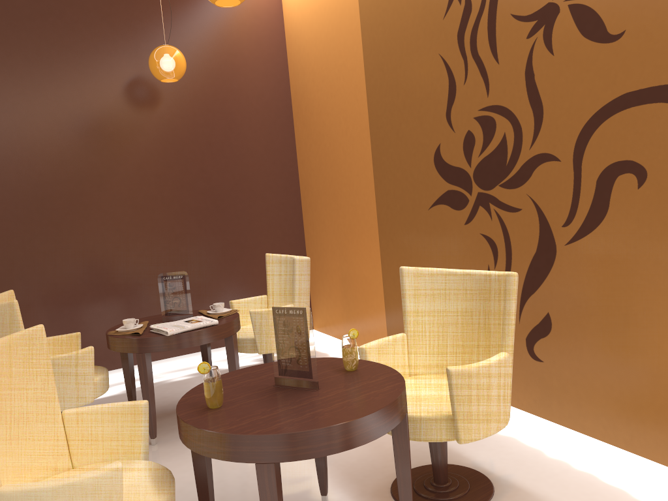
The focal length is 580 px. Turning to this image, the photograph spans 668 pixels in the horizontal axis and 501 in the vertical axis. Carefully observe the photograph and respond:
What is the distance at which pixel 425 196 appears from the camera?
12.9 feet

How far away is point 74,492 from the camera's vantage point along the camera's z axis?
1.62 metres

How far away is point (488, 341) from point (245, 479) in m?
1.43

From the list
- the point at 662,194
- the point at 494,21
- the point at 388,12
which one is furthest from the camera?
the point at 388,12

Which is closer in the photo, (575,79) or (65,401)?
(575,79)

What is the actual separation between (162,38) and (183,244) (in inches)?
73.6

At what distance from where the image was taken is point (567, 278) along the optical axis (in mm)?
2900

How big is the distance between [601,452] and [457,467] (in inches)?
29.1

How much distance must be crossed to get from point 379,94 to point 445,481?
2762 millimetres

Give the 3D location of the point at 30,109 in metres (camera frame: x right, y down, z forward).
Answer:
(-2.47, -1.15, 4.71)

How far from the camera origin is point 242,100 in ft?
18.4

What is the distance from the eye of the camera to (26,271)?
15.5 ft

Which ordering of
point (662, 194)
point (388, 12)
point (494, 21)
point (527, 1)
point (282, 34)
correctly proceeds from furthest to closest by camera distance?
point (282, 34), point (388, 12), point (494, 21), point (527, 1), point (662, 194)

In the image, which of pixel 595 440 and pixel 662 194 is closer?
pixel 662 194

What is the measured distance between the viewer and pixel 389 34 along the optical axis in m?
4.09

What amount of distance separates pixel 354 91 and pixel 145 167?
2.01 metres

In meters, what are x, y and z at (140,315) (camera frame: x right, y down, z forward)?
(-1.74, 0.58, 5.21)

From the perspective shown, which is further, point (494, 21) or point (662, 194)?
point (494, 21)

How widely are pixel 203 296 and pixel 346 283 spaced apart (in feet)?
4.53

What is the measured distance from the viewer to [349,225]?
4985 millimetres

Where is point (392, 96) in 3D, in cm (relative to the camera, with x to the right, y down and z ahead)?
(42, -110, 415)

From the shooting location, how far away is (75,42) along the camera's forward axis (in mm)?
4887

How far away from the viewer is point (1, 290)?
4.61 m
